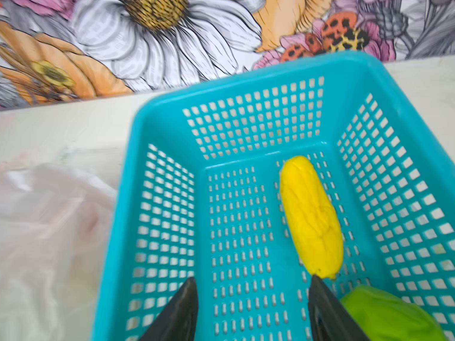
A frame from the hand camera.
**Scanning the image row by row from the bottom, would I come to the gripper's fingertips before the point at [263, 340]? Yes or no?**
no

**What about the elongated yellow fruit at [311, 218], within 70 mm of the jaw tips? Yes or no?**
no

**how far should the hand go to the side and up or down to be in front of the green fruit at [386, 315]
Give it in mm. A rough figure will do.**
96 right, 64 down

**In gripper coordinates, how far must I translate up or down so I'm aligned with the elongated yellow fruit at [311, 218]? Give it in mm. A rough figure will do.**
39 down

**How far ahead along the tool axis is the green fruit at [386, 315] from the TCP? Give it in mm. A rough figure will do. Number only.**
24

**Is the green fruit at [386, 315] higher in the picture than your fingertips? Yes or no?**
no

